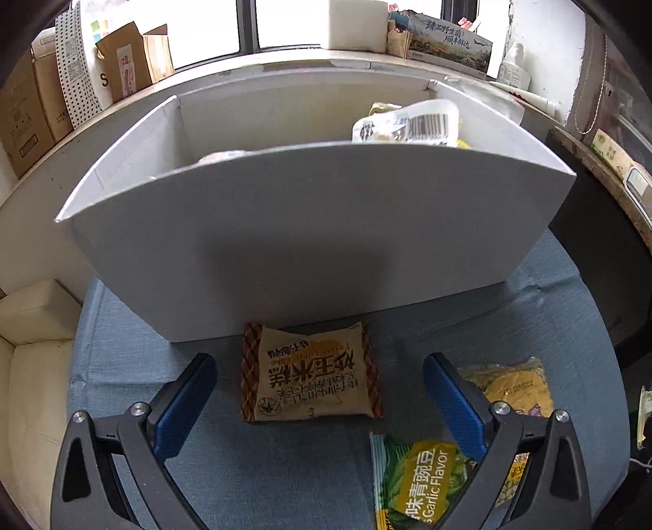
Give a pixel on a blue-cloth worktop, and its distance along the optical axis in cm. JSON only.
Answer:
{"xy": [285, 469], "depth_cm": 11.2}

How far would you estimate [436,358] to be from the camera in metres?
0.100

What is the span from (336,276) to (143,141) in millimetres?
172

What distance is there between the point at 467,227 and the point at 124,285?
172 millimetres

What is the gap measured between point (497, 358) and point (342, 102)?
277 millimetres

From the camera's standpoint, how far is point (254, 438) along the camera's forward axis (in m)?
0.122

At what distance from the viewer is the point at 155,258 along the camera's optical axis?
0.086m

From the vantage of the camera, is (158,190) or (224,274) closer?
(158,190)

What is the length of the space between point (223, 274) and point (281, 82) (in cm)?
21.2

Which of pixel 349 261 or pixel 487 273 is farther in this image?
pixel 487 273

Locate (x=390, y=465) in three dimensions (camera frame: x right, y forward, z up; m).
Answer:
(0.037, 0.102, -0.096)

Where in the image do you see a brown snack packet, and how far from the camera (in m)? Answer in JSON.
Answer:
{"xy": [312, 373], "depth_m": 0.127}

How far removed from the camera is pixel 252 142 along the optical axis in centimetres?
23.4

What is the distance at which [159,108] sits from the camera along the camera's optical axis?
5.64 inches

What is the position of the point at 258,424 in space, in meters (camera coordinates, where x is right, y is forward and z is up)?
(-0.037, 0.127, -0.083)

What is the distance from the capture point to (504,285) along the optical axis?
0.181 m

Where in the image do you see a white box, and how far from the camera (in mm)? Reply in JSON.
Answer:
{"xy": [310, 245], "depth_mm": 100}

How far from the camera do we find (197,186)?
6.7 centimetres

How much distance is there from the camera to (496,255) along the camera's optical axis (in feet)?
0.456
